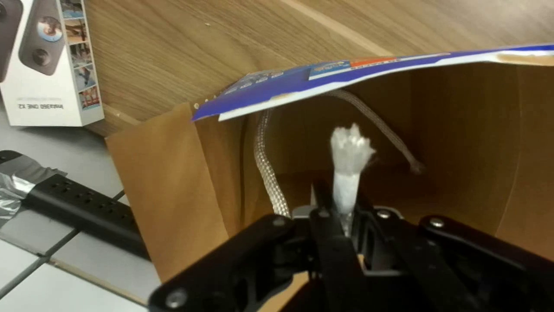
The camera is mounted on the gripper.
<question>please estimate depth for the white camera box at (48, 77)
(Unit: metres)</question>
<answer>Approximately 0.436 m.</answer>
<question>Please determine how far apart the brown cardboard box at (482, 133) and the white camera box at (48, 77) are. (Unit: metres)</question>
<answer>Approximately 0.531 m.</answer>
